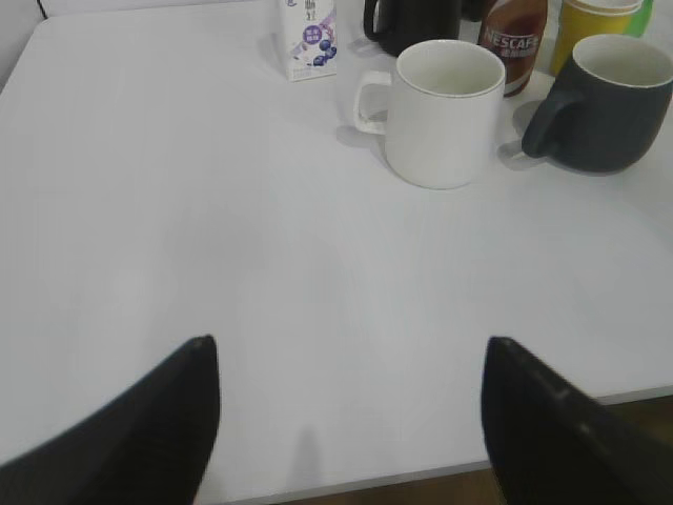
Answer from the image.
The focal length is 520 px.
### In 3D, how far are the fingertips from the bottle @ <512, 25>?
Roughly 432 millimeters.

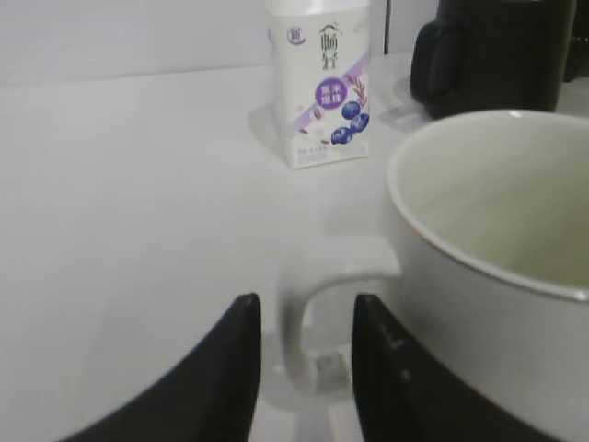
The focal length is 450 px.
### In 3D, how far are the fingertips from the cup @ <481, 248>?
Roughly 83 millimeters.

